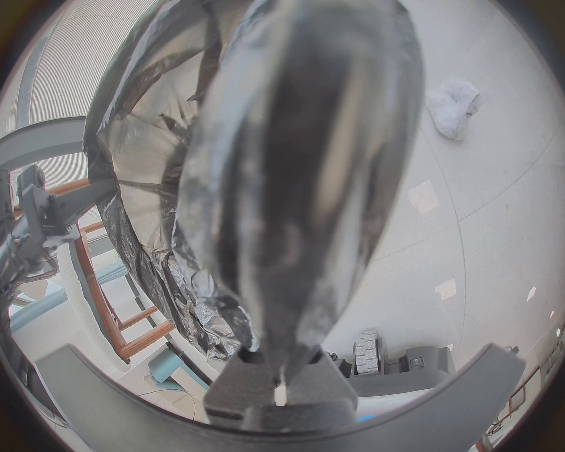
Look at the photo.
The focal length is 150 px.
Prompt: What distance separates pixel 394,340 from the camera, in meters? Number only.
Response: 0.340

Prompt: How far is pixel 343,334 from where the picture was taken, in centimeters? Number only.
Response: 41.0

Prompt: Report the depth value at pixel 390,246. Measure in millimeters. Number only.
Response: 312

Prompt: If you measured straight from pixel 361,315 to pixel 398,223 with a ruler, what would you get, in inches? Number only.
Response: 10.9

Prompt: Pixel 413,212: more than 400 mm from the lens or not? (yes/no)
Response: No

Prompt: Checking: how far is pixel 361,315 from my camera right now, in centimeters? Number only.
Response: 37.5

